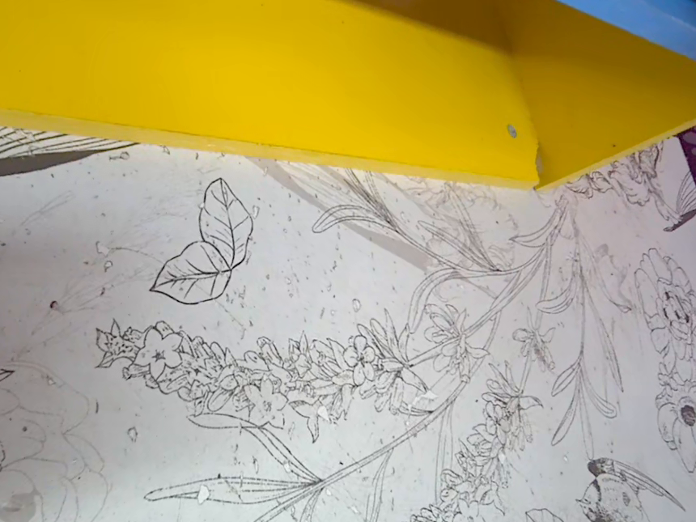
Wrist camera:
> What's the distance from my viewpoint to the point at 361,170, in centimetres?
About 32.3 centimetres.
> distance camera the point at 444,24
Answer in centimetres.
About 39.9 centimetres.
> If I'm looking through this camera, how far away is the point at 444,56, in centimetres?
About 38.9 centimetres.
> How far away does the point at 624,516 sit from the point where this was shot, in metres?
About 0.384 metres.
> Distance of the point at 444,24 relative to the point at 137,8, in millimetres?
About 231 millimetres.
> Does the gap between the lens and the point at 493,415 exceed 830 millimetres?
No.
